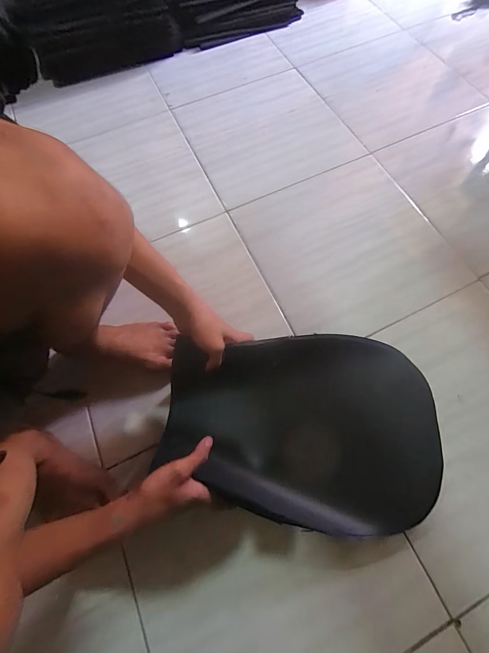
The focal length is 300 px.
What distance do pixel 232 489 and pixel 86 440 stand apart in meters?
0.281

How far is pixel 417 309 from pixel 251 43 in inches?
37.16

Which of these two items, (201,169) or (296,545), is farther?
(201,169)

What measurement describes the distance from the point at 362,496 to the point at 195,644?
31.1 cm

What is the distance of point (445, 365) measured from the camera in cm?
54.1

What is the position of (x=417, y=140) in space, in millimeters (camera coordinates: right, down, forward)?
(439, -477, 703)

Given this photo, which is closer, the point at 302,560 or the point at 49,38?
the point at 302,560

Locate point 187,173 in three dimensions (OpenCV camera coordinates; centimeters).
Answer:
(-14.1, -38.8, 73.6)

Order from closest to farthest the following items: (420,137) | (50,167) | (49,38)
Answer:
(50,167)
(420,137)
(49,38)

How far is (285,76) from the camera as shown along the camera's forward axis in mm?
799

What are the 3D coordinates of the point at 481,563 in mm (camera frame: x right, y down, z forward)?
(354, 347, 461)

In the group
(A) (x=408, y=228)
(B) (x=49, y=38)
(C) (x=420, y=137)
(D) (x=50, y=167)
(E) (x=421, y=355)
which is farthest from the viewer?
(B) (x=49, y=38)

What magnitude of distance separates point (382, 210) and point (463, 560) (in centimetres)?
64.0

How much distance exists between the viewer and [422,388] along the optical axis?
0.499 meters

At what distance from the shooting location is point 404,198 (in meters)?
0.657

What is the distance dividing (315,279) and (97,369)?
0.452 metres

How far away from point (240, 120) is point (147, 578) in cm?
98.1

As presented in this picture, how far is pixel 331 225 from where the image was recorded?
0.654 m

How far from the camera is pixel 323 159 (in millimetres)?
719

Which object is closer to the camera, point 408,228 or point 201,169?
point 408,228

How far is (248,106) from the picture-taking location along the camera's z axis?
78.6 centimetres

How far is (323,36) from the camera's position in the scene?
2.722ft

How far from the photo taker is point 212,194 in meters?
0.702
